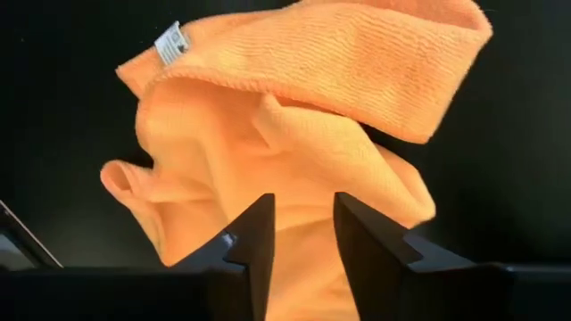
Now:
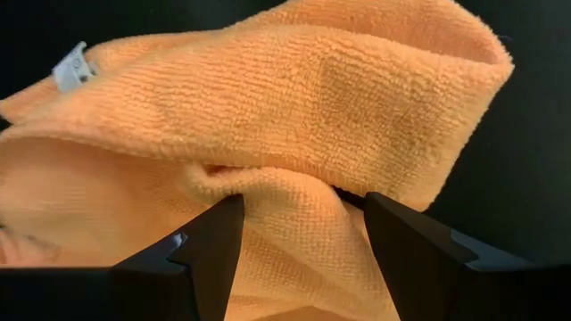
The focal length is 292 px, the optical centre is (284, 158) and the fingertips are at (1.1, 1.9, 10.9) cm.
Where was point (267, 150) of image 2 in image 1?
[318, 90]
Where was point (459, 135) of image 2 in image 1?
[452, 82]
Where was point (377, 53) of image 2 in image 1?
[394, 22]
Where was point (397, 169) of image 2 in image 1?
[408, 108]
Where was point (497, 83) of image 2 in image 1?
[478, 43]
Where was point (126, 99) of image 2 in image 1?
[226, 52]
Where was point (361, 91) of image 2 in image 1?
[383, 49]
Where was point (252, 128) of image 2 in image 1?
[310, 72]
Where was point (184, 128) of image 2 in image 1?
[266, 69]
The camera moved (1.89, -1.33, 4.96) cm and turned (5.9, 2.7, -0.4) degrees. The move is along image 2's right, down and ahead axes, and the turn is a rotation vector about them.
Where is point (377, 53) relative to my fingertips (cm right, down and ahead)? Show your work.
In image 1: (394, 22)
Lens distortion: small
Corrected for the turn = (394, 22) rotated by (-5.9, -2.7, 0.4) degrees = (375, 60)
Disparity in y = 60 − 53 = 7 px, too small to triangulate
Depth ≈ 9.3 cm
Right of the camera = (x − centre x) × depth / focal length = (377 − 284) × 9.3 / 292 = 3.0 cm
Down from the camera = (y − centre y) × depth / focal length = (53 − 158) × 9.3 / 292 = -3.3 cm
Offset = (right, down, depth) − fingertips = (3.0, -3.3, 9.3) − (1.1, 1.9, 10.9) = (1.9, -5.2, -1.6) cm
Between the fingers? no
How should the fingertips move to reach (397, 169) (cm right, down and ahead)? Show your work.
In image 1: (408, 108)
Lens distortion: small
Corrected for the turn = (408, 108) rotated by (-5.9, -2.7, 0.4) degrees = (391, 140)
Disparity in y = 140 − 169 = -29 px
Pixels from centre = 140 − 158 = -18 px
Depth = (focal length × move down − pixels from centre × move ahead) / disparity = (292 × (-1.33) − (-18) × 4.96) / (-29) = (-388.36 − (-89.28)) / (-29) = -299.08 / (-29) = 10.3 cm
Right of the camera = (x − centre x) × depth / focal length = (397 − 284) × 10.3 / 292 = 4.0 cm
Down from the camera = (y − centre y) × depth / focal length = (169 − 158) × 10.3 / 292 = 0.4 cm
Offset = (right, down, depth) − fingertips = (4.0, 0.4, 10.3) − (1.1, 1.9, 10.9) = (2.9, -1.5, -0.6) cm
Between the fingers? maybe
